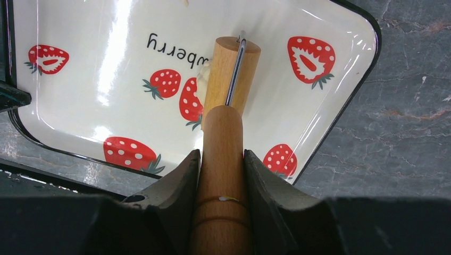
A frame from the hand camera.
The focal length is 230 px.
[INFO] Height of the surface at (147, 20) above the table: 0 inches
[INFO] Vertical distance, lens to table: 10 inches
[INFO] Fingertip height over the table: 5 inches
